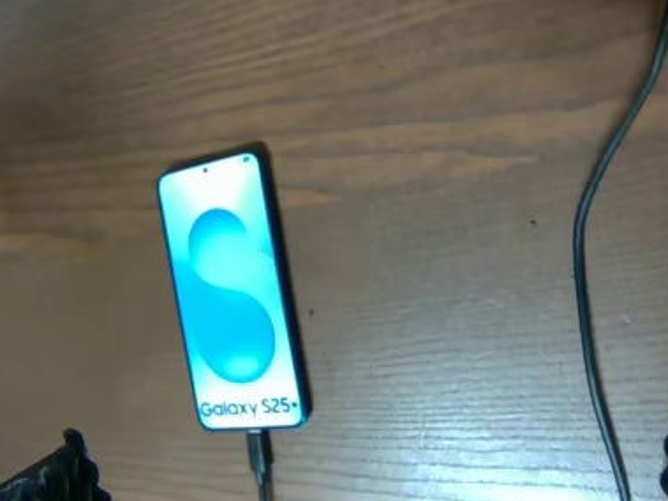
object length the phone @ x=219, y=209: 0.158 meters
